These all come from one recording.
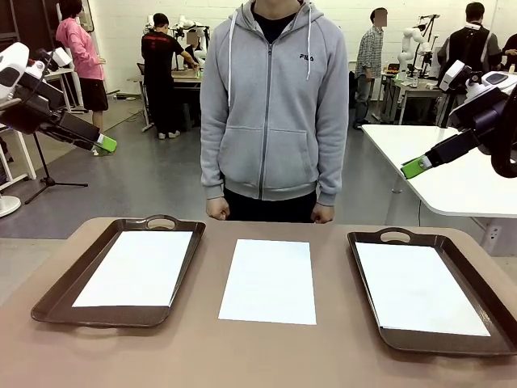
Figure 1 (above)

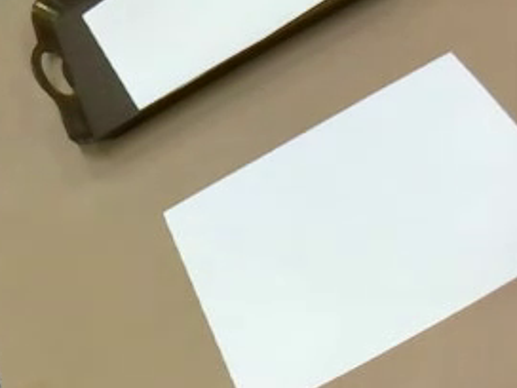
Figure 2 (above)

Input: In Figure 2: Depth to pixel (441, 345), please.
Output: 46.7 cm
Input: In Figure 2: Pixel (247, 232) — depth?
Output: 56.6 cm
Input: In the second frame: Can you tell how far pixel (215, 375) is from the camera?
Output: 50.8 cm
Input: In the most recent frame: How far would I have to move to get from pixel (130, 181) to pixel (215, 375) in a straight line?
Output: 21.7 cm
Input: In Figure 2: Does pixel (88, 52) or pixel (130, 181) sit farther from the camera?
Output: pixel (88, 52)
